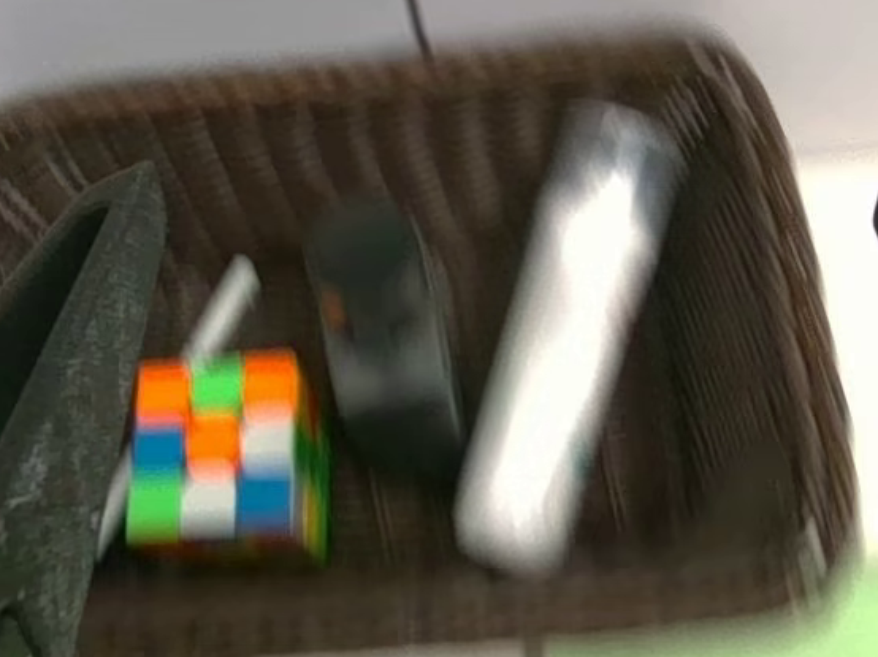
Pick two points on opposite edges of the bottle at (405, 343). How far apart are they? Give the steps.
Real size: about 3.8 cm
Opposite edges: (326, 358), (448, 335)
Size in pixels = sqrt((448 - 326)^2 + (358 - 335)^2) = 124 px
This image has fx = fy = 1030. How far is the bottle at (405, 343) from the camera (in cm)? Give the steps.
Distance from the camera = focal length * real size / size in pixels = 1030 * 3.8 / 124 = 31.6 cm
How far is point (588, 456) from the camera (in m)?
0.383
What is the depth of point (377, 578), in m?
0.372
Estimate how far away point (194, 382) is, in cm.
35.1
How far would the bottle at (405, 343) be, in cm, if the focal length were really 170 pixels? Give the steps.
Distance from the camera = focal length * real size / size in pixels = 170 * 3.8 / 124 = 5.2 cm
